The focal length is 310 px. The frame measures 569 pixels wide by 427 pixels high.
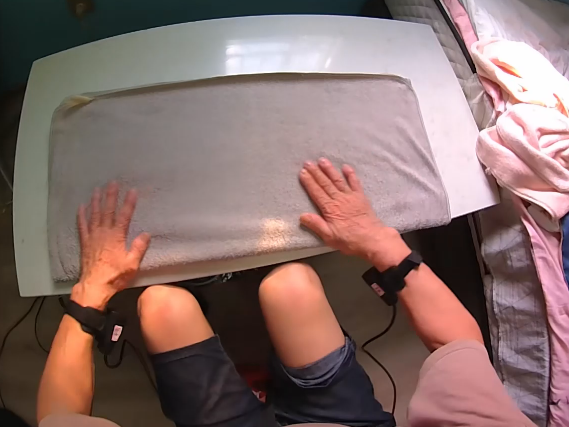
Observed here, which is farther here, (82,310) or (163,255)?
(163,255)

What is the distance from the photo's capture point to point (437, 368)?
30.3 centimetres

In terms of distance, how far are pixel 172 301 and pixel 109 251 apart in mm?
114

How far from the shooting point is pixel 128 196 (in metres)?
0.430

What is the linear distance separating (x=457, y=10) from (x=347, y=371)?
80.6cm

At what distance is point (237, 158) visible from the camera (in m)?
0.473

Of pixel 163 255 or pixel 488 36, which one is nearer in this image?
pixel 163 255

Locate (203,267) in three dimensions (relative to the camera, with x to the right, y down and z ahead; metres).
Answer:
(-0.116, 0.079, 0.430)

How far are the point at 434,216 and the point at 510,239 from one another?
0.751 ft

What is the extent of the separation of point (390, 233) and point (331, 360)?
0.691ft

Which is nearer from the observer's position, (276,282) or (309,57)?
(276,282)

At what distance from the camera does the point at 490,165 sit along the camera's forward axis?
1.716 ft

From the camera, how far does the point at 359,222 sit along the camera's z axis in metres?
0.446

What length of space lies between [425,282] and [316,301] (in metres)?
0.156

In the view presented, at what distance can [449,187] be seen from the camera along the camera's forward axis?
0.533 meters

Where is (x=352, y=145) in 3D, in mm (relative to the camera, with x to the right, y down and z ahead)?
(116, -116, 506)

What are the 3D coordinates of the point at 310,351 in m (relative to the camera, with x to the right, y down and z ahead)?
(0.036, 0.205, 0.421)

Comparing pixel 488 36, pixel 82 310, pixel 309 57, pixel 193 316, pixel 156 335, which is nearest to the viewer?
pixel 82 310

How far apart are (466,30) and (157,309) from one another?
0.832m

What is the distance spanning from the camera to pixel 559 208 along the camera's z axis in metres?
0.420

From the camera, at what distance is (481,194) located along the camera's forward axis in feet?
1.784

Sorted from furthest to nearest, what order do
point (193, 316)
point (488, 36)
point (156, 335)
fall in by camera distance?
point (488, 36), point (193, 316), point (156, 335)

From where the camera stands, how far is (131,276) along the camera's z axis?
395 millimetres
